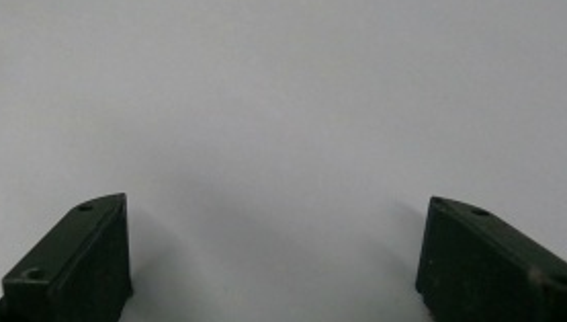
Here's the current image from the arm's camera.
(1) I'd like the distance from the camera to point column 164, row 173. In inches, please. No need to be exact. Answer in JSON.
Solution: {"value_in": 5}
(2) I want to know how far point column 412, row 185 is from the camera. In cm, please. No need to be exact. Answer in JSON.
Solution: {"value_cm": 12}
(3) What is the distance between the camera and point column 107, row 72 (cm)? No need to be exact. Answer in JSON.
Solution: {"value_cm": 14}
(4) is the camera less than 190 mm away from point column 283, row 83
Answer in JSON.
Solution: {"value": true}
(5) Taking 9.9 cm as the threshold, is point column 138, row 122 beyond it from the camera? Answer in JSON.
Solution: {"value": true}
